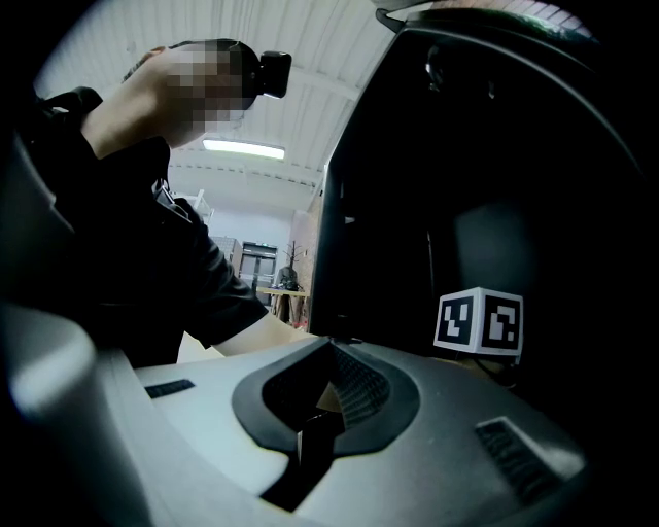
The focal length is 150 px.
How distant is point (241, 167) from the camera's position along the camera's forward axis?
92.94 inches

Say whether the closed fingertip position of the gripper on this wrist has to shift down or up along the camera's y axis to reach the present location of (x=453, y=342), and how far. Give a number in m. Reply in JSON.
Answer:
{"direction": "down", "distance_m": 0.032}

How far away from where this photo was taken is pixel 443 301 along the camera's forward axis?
0.163 metres

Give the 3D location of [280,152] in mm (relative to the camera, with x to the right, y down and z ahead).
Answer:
(-641, -1398, 1725)

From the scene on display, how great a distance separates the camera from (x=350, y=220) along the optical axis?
328 mm

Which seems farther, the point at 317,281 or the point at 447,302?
the point at 317,281

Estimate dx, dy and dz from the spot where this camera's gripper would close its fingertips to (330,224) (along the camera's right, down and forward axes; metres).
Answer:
(0.007, -0.126, 0.206)

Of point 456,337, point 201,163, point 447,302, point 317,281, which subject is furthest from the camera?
point 201,163

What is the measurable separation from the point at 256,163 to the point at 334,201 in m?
2.852

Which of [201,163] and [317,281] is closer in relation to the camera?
[317,281]

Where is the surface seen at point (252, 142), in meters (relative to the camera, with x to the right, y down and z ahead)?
(-0.974, -1.490, 1.557)

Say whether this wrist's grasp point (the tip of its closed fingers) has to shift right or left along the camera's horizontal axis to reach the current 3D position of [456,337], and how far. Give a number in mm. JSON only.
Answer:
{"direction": "right", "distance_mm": 137}

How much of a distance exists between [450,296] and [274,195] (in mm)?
3177

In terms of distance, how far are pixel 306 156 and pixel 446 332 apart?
110.16 inches

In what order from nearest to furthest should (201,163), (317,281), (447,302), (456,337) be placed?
(456,337), (447,302), (317,281), (201,163)

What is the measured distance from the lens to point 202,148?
1823 mm

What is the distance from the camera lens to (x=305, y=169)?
2.526 metres

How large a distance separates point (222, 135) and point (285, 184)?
1.404 m

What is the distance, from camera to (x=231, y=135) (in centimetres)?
171.6

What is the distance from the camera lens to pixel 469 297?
125 millimetres

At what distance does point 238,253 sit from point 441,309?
4.046 metres

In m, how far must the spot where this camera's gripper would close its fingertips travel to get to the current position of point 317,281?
0.177

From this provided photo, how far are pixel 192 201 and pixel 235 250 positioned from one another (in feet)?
5.355

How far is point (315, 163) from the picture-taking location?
237.3 centimetres

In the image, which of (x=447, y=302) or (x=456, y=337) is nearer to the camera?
(x=456, y=337)

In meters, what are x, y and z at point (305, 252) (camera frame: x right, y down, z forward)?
(-0.407, -0.130, 2.520)

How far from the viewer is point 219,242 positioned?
298.1cm
